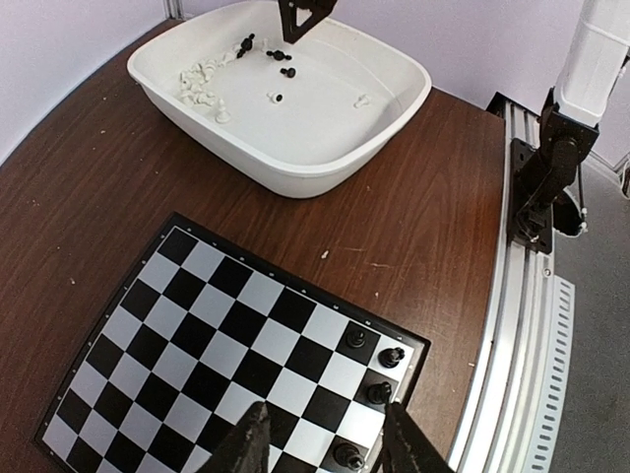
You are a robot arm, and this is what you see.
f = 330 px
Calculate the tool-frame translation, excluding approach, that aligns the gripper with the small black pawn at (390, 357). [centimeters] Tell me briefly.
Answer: Go 5.1 cm to the right and 10.2 cm down.
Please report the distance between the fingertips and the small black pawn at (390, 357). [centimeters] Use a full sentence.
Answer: The straight-line distance between the gripper tips and the small black pawn at (390, 357) is 17.6 cm.
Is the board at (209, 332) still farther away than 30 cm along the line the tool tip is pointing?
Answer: no
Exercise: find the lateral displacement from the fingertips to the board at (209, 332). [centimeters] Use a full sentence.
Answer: Lining my fingers up with the board at (209, 332) takes a sideways move of 10.0 cm to the left.
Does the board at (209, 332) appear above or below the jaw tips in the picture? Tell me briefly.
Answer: In the picture, the board at (209, 332) is above the jaw tips.
